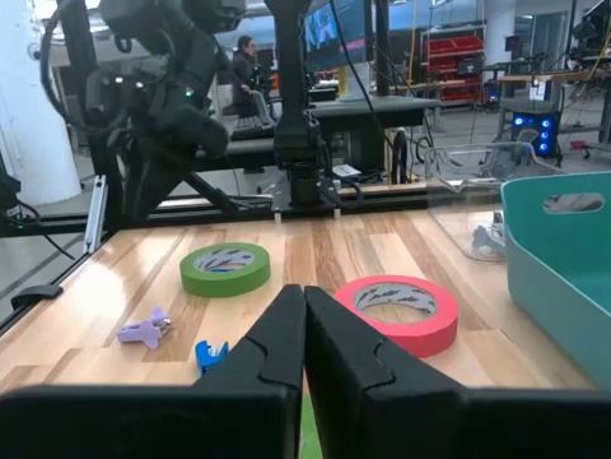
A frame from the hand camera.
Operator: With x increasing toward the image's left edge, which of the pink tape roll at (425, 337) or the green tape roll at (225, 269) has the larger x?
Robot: the green tape roll
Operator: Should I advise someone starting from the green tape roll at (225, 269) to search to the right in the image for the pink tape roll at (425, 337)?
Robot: yes
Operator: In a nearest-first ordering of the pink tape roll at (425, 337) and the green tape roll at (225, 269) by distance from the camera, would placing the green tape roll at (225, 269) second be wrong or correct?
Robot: correct
